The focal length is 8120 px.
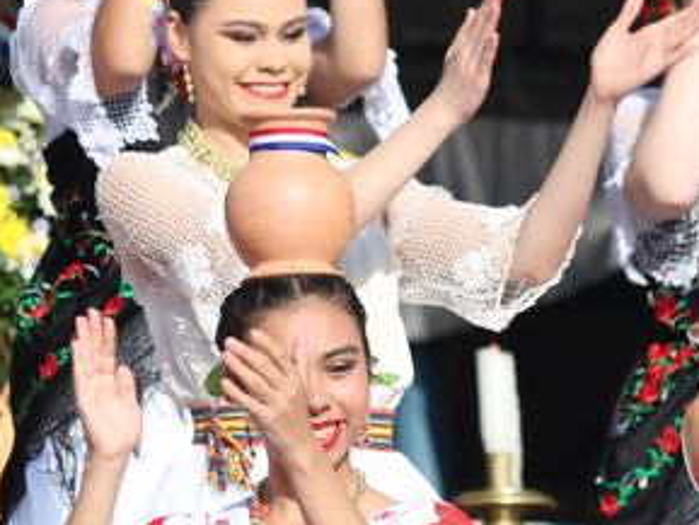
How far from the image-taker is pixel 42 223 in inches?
529

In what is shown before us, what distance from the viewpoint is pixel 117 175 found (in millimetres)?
10886

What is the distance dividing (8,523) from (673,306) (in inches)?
44.2

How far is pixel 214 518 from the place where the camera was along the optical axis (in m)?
9.42

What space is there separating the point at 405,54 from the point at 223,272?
19.8 meters

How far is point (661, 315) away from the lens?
1214 cm

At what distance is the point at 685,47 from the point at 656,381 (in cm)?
137

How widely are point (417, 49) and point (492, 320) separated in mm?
20190

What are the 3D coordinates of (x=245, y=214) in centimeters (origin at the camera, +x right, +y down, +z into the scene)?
(-12, -6, 952)

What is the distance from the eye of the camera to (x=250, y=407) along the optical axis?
8.81 meters

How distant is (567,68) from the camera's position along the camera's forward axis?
30.3 metres

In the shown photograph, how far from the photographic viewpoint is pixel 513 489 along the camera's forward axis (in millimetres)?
12728

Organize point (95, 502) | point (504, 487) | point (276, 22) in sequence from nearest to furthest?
point (95, 502) → point (276, 22) → point (504, 487)

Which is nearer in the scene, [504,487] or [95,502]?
[95,502]

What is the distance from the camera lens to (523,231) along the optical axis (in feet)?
35.7

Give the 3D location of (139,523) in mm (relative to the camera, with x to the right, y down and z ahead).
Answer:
(-279, 347, 10781)

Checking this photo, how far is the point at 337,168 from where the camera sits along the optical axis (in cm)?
1011

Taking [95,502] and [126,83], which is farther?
[126,83]

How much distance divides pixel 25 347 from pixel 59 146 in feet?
0.98

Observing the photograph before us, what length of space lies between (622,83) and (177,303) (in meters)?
0.69

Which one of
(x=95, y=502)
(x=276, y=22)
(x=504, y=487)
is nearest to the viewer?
(x=95, y=502)

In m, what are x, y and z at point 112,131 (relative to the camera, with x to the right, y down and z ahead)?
(-0.33, -0.18, 11.45)
